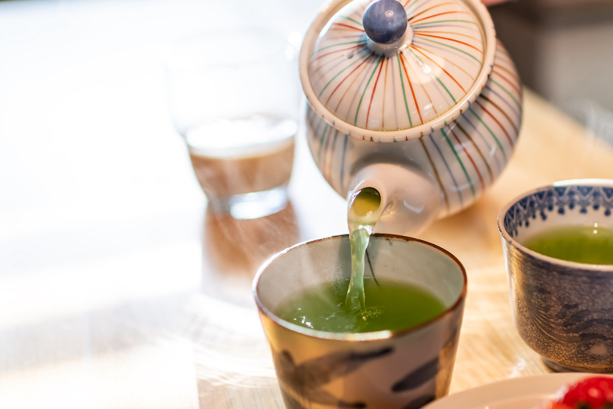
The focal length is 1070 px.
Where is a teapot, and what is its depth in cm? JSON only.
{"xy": [410, 96], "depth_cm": 47.4}
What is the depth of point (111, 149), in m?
0.713
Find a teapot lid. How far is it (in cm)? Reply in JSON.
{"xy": [398, 56], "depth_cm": 47.6}
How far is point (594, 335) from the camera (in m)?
0.435
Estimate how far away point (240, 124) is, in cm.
61.9
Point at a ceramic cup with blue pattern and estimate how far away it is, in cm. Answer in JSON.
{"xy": [360, 362], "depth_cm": 38.9}
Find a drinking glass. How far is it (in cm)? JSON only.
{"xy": [236, 116], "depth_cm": 62.0}
